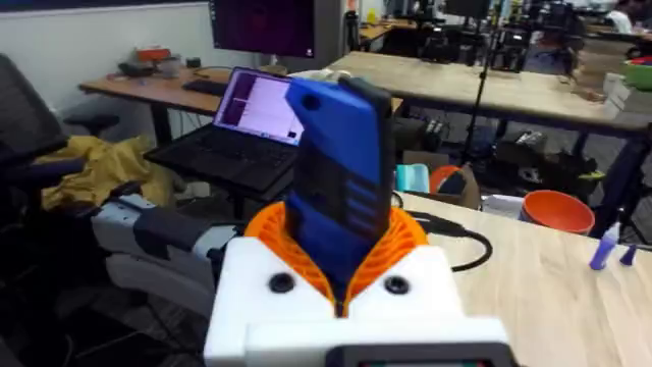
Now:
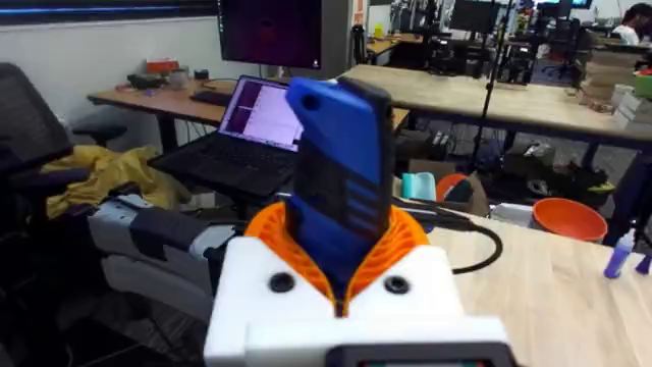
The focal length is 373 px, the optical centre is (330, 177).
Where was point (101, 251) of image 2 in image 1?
[104, 250]
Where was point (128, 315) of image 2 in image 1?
[126, 304]
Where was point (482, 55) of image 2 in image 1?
[476, 40]
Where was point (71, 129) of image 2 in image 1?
[63, 119]
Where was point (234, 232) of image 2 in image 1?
[235, 233]
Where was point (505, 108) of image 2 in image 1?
[498, 97]
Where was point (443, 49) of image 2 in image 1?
[437, 36]
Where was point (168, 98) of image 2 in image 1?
[160, 87]
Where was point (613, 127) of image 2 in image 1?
[604, 117]
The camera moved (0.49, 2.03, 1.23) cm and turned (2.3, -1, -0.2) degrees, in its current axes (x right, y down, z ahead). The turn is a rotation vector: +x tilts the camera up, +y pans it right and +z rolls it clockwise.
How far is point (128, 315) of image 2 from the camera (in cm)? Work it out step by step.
Same point in image 1: (126, 304)
Lens distortion: small
Corrected for the turn = (126, 304) rotated by (-2.3, 1, 0.2) degrees = (131, 319)
Disparity in y = 319 − 315 = 4 px, too small to triangulate
Depth by eye ≈ 157.4 cm
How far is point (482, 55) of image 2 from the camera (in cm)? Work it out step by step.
Same point in image 1: (476, 40)
Lens distortion: small
Corrected for the turn = (476, 40) rotated by (-2.3, 1, 0.2) degrees = (482, 56)
Disparity in y = 56 − 55 = 1 px, too small to triangulate
Depth by eye ≈ 435.7 cm
